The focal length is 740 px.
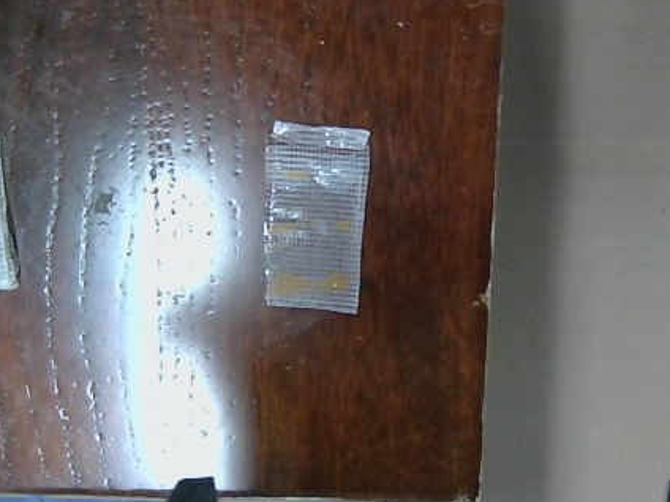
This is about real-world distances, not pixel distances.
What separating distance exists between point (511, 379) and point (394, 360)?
21.2 cm

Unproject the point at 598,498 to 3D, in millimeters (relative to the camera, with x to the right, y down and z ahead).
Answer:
(160, 151, 442)

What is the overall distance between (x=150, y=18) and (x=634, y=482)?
0.38 meters

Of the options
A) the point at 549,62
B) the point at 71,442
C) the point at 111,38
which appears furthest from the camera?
the point at 549,62

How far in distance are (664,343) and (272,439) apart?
27.1 cm

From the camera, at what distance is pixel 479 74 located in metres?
0.22

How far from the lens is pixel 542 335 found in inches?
16.53

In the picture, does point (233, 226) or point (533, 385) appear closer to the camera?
point (233, 226)

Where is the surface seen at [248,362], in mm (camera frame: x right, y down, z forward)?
(-28, 36, 240)

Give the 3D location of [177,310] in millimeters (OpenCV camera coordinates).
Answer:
(-50, 19, 239)

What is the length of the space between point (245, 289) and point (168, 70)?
0.232 feet

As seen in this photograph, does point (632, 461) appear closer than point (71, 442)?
No

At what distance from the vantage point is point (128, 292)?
0.24m

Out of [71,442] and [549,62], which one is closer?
[71,442]

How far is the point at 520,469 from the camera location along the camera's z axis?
44.0 centimetres

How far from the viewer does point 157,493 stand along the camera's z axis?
25.2cm

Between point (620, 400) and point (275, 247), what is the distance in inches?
11.15

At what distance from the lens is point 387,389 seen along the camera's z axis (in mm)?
238

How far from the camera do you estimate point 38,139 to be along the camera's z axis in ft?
0.76

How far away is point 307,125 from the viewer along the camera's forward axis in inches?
8.82

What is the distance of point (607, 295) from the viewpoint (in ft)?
1.35

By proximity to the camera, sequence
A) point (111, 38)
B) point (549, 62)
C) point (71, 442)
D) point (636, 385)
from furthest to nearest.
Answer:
point (636, 385) → point (549, 62) → point (71, 442) → point (111, 38)
